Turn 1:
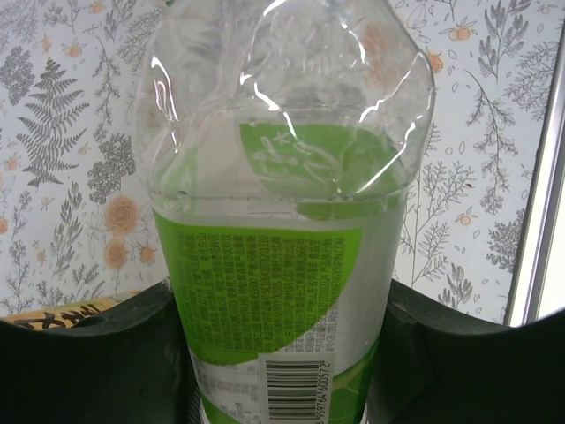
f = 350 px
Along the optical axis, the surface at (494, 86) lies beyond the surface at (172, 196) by twenty-four centimetres.
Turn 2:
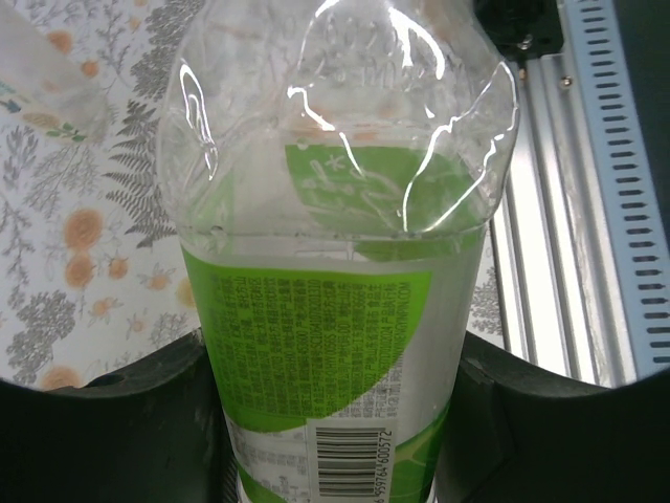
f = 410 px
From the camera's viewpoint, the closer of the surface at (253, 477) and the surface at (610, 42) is the surface at (253, 477).
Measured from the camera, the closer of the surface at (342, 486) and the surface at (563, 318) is the surface at (342, 486).
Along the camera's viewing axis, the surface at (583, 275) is thirty-two centimetres out.
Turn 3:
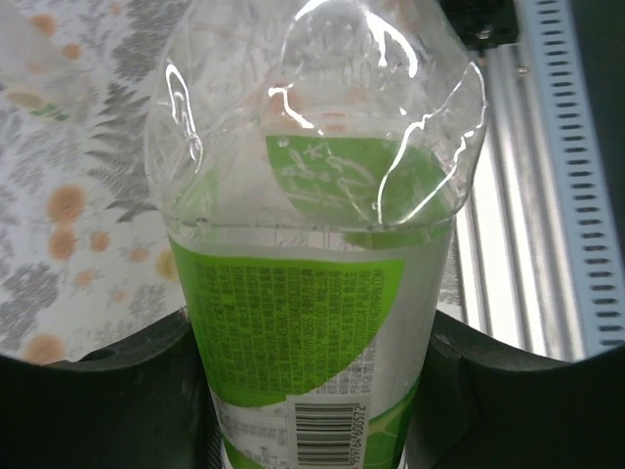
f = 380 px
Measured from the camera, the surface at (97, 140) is thirty-nine centimetres away.
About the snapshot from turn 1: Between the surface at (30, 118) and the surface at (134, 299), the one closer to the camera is the surface at (134, 299).
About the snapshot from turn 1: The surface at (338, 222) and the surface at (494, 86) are thirty-two centimetres apart.
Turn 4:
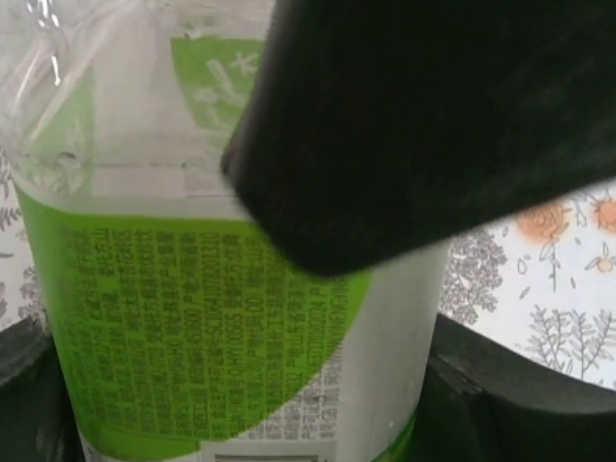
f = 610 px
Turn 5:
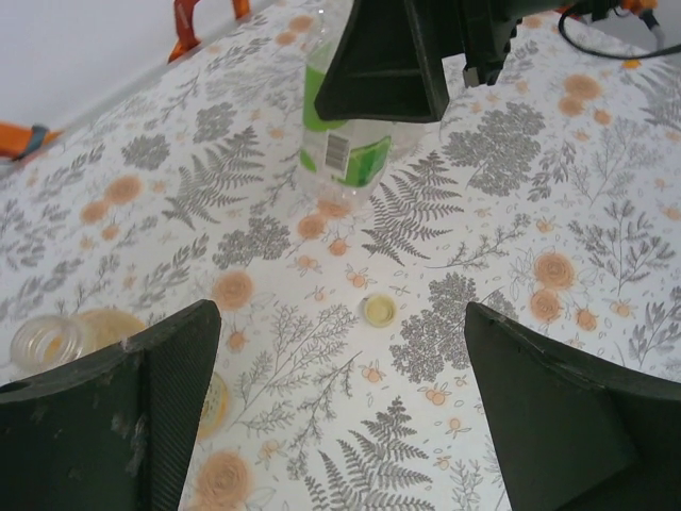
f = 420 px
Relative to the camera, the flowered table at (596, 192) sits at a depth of forty-six centimetres.
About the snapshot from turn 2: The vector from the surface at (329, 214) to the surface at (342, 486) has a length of six centimetres.
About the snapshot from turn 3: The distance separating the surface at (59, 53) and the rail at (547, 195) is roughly forty-nine centimetres.
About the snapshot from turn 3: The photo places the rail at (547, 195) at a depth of thirty-three centimetres.
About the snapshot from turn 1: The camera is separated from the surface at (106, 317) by eight centimetres.
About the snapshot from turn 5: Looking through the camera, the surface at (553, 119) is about fifty-one centimetres away.
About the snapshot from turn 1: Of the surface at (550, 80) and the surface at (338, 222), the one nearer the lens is the surface at (338, 222).
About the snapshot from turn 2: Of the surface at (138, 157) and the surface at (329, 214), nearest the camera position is the surface at (329, 214).
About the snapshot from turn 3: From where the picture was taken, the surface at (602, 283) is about thirty-one centimetres away.
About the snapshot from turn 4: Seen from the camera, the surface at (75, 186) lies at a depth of six centimetres.
